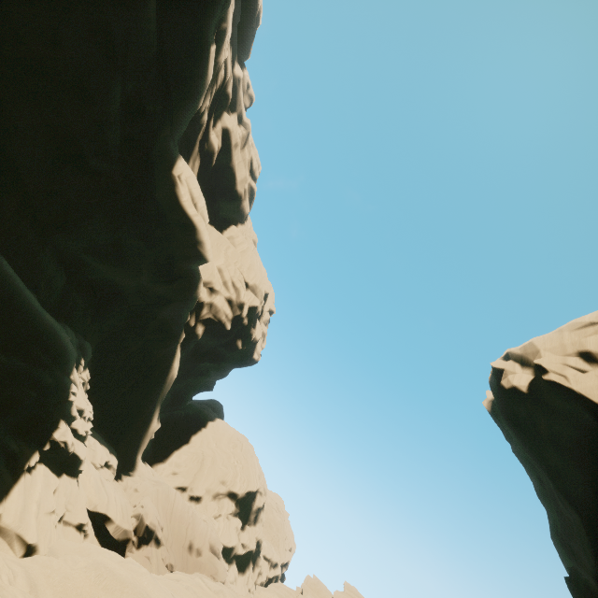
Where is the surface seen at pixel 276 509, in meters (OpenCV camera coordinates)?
(-4.65, 42.83, 60.78)

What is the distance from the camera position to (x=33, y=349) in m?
12.7

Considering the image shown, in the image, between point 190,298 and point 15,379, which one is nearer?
point 15,379

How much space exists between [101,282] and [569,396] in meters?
28.0

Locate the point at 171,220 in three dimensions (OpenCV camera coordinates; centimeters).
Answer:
(-942, -577, 2209)

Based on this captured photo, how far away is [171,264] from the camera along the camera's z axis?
2322 centimetres

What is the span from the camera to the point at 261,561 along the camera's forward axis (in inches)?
1645

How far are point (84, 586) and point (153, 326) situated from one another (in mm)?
21458

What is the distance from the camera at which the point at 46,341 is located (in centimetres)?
1346

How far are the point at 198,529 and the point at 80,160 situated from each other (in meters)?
28.2

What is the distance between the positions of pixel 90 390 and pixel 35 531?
42.5ft

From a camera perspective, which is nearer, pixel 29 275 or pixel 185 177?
pixel 29 275

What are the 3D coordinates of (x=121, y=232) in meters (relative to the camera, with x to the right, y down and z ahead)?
(-11.66, -4.38, 19.59)

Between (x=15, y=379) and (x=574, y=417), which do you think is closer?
(x=15, y=379)

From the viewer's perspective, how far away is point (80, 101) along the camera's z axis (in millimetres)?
13867

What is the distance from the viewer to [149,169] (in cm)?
1992

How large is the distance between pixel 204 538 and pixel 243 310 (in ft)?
78.6

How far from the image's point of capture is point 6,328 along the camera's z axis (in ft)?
38.9

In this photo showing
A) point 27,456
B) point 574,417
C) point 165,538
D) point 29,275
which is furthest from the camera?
point 165,538

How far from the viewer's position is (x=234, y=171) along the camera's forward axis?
44.3 metres

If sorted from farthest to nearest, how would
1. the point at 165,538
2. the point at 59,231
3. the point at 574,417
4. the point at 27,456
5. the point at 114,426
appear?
the point at 114,426
the point at 165,538
the point at 59,231
the point at 574,417
the point at 27,456

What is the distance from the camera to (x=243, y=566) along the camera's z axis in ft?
124

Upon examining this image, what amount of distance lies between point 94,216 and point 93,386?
12683mm
